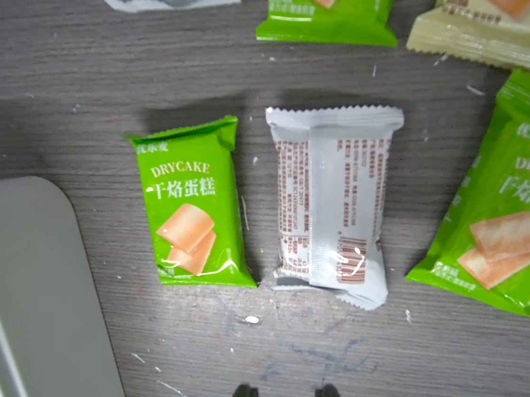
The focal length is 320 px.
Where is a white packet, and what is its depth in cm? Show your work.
Location: (331, 142)
Opposite edges: (334, 109), (338, 297)
Apparent size = sqrt((338 - 334)^2 + (297 - 109)^2) = 188 px
True size: about 7.8 cm
Depth = focal length * true size / apparent size = 320 * 7.8 / 188 = 13.3 cm
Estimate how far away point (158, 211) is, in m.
0.148
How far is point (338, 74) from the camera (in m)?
0.133
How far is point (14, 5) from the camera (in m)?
0.151
